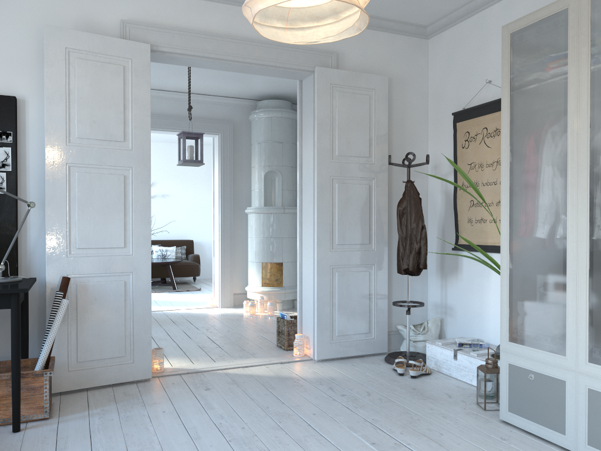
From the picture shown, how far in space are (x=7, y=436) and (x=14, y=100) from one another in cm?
201

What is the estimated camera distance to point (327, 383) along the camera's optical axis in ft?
11.8

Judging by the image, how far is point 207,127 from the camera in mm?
6862

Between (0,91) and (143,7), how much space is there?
1110mm

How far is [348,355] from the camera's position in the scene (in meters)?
4.26

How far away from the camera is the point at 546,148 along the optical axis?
5018 mm

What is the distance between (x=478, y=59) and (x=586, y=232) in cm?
216

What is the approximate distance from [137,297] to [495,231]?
2630mm

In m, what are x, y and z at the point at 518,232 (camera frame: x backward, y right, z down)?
(-5.21, 2.18, -0.03)

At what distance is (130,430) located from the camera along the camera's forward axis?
2752 millimetres

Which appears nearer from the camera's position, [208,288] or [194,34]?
[194,34]

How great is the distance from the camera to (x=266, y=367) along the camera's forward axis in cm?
401

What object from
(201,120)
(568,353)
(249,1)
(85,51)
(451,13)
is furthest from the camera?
(201,120)

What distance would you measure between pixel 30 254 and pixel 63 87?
110cm

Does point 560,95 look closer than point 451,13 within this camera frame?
No

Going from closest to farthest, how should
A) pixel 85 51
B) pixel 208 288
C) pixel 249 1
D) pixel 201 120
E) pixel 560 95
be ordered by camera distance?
pixel 249 1
pixel 85 51
pixel 560 95
pixel 201 120
pixel 208 288

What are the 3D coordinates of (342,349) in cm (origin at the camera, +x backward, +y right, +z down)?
(-423, 34, 93)

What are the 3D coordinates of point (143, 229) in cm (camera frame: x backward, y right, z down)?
(-360, -109, -4)

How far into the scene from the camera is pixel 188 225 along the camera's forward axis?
1080 cm

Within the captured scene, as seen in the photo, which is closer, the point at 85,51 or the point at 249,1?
the point at 249,1

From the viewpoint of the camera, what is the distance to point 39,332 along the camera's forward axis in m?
3.43

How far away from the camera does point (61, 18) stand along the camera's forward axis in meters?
3.46

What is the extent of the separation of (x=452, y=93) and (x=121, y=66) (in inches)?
103
